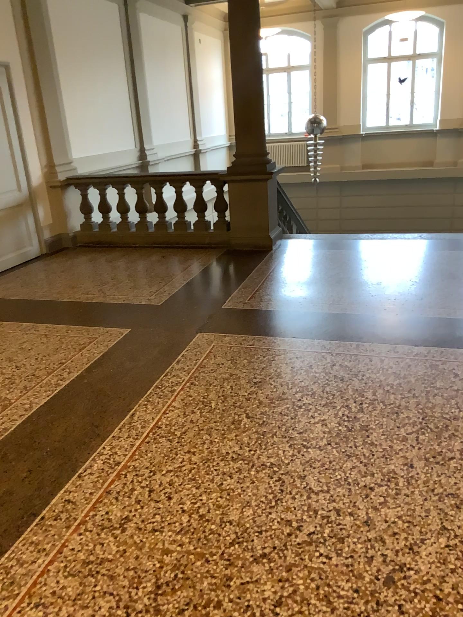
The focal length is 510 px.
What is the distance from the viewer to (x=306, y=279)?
15.9ft

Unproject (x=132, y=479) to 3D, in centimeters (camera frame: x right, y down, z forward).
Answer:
(-43, 79, 227)

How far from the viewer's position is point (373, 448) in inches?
93.2

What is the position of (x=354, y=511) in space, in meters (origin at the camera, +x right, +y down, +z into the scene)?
(0.49, 0.82, 2.01)

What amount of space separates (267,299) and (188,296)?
71 cm

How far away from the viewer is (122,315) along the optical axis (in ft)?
13.8

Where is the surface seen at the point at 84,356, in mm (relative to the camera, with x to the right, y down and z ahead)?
(-1006, 379, 3523)

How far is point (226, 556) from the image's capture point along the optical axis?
183cm

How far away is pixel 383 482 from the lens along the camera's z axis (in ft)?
7.06

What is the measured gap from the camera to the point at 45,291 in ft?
15.9

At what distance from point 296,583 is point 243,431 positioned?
0.92m

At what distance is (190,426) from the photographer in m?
2.64

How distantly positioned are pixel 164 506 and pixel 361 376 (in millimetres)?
1456

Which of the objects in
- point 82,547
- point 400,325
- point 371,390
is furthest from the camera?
point 400,325

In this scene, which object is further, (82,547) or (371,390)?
(371,390)

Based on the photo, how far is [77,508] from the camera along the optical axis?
2115 mm

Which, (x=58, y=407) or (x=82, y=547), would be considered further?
(x=58, y=407)

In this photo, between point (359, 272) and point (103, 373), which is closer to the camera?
point (103, 373)

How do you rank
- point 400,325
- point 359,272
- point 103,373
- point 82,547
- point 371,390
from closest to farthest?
point 82,547 < point 371,390 < point 103,373 < point 400,325 < point 359,272

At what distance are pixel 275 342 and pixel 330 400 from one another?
84 centimetres

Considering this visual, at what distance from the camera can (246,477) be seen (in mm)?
2240

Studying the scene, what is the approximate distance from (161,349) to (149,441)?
3.51 feet

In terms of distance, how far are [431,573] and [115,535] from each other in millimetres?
1143
